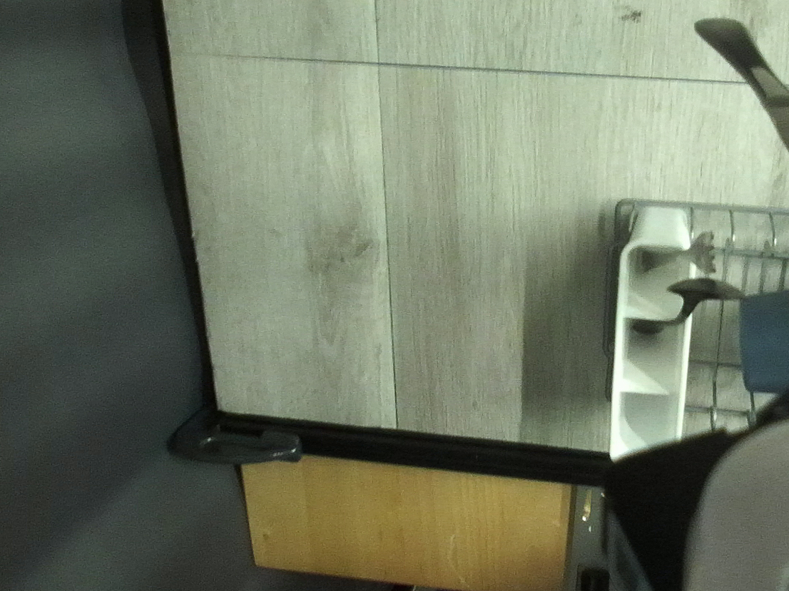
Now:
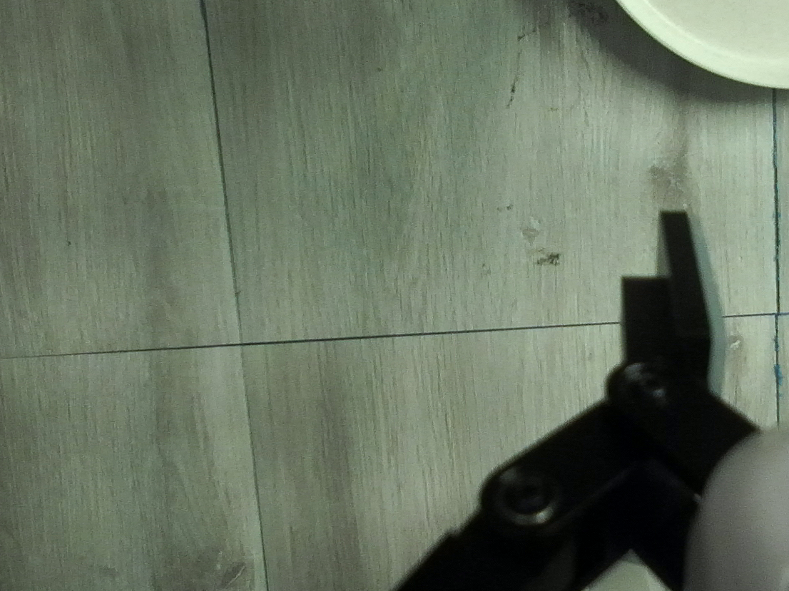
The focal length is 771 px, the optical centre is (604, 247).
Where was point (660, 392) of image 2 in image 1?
on the gripper
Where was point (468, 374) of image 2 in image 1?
[555, 110]
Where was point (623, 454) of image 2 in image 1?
on the gripper
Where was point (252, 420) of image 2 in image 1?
[384, 127]
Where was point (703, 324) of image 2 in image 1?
on the gripper
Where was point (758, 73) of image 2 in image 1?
out of view
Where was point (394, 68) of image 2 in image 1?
out of view
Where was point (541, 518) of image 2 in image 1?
on the gripper
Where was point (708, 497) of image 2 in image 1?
on the gripper
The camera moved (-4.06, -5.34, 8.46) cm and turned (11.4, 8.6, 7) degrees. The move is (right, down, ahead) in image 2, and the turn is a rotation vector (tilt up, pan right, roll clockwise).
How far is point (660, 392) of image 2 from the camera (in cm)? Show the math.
Same point in image 1: it moves with the camera, so can't triangulate
Depth ≈ 10.4 cm
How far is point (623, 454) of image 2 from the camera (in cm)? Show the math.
Same point in image 1: it moves with the camera, so can't triangulate
Depth ≈ 10.1 cm
